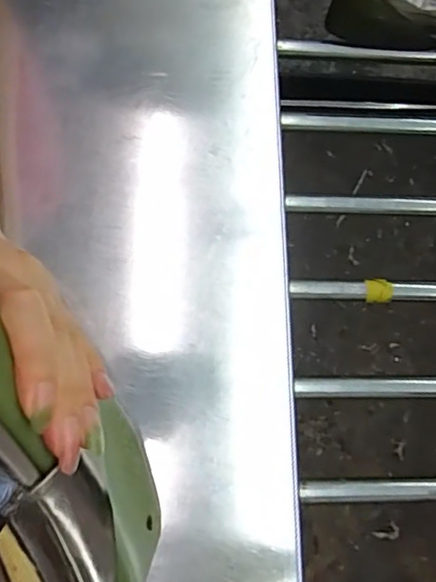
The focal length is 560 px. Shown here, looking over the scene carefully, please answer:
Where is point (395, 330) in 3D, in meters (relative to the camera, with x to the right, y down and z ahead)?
(0.180, 0.033, 0.589)

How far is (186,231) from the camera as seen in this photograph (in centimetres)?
56.7

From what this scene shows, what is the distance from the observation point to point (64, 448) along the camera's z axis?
218 mm

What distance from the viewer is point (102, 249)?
0.34m

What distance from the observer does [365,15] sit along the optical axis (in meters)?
0.40

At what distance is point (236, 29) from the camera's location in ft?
1.21

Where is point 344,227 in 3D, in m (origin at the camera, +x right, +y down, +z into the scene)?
(0.134, -0.073, 0.593)

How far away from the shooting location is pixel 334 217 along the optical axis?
587 millimetres

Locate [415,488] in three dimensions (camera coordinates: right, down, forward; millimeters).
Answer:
(127, 122, 389)

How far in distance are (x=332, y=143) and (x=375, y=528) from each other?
374 mm

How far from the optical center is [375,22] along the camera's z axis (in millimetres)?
409

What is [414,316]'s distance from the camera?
0.59m

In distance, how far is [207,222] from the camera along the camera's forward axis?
1.851 feet
